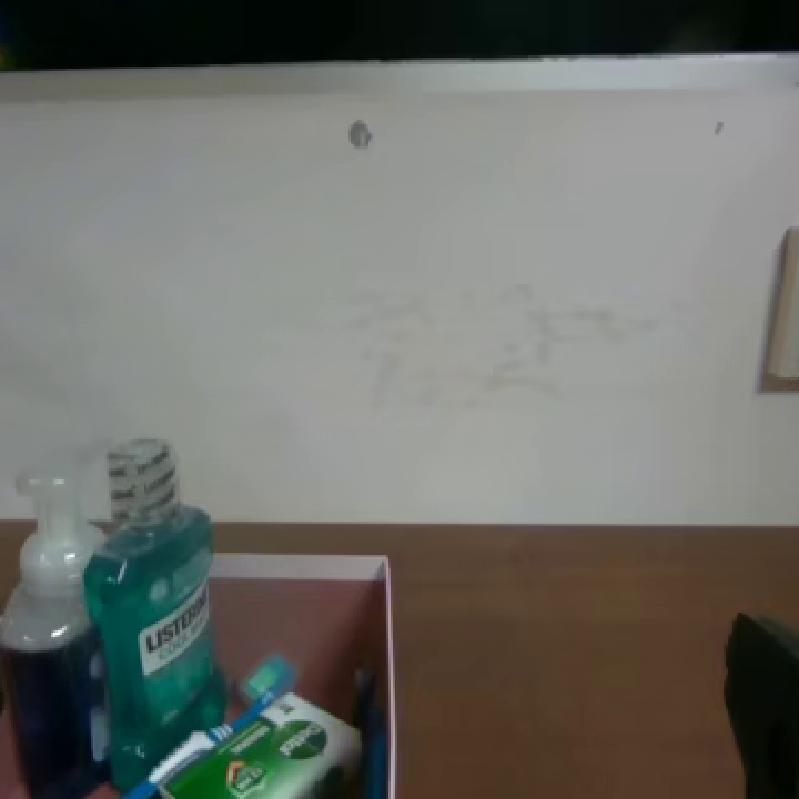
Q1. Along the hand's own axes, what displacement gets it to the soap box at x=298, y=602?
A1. Left 28 mm; down 210 mm; forward 258 mm.

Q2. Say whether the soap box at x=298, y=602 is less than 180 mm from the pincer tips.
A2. No.

